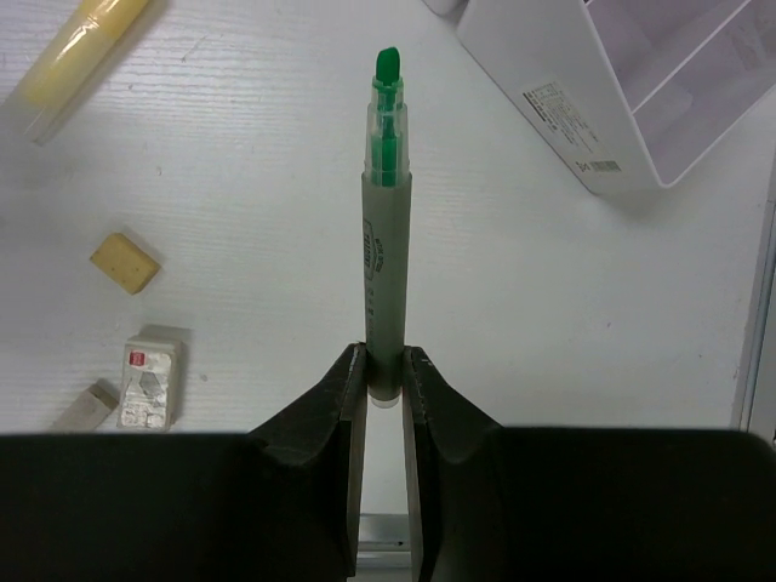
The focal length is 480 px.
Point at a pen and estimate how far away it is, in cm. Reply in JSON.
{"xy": [386, 181], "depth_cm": 10.2}
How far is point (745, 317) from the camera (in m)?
0.33
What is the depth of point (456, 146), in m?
0.30
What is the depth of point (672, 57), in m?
0.23
